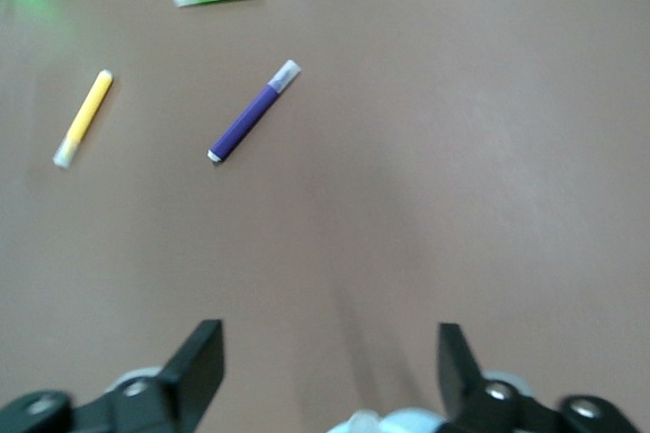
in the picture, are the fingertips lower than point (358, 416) no
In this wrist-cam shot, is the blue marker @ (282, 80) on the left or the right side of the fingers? left
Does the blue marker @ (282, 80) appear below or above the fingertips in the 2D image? above
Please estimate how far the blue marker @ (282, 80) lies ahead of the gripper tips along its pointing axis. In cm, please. 31.2
